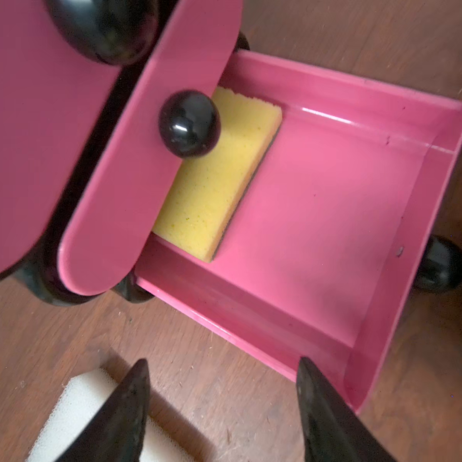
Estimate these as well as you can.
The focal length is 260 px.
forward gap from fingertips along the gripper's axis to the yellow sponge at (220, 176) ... 11.6cm
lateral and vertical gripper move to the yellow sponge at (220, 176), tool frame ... left by 0.5cm and up by 3.6cm
